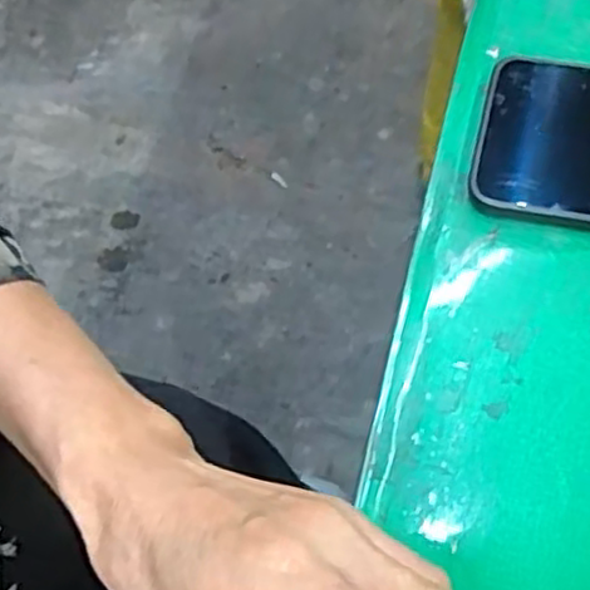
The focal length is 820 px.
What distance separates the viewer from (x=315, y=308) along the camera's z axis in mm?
1077

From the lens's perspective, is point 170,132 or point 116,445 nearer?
point 116,445

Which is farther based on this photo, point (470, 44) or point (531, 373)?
point (470, 44)

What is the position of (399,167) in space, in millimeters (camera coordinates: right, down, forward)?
(146, -175, 1114)

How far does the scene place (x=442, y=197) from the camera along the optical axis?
35.7 cm

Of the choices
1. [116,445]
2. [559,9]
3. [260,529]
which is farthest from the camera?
[559,9]

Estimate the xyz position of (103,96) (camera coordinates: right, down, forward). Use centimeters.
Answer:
(-26.9, -29.1, 127.2)

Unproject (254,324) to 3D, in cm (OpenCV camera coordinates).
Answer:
(-4.7, 3.8, 109.1)

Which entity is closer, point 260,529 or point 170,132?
point 260,529

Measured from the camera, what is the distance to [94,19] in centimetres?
132.8

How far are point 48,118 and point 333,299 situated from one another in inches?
20.09

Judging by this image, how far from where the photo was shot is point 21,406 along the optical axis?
0.29 m

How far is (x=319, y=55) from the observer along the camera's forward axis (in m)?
1.23

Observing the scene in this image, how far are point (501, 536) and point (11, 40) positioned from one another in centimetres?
125.4

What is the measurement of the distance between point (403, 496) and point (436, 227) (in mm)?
115

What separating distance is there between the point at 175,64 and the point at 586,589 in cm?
111.5

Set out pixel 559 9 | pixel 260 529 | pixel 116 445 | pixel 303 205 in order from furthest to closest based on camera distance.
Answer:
1. pixel 303 205
2. pixel 559 9
3. pixel 116 445
4. pixel 260 529

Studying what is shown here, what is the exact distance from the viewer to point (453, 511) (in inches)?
12.10

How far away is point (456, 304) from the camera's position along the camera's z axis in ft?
1.09

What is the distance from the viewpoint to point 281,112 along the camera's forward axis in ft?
3.94

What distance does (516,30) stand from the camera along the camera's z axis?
1.244 feet

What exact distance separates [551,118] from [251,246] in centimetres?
80.2

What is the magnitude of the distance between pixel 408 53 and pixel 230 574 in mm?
1062
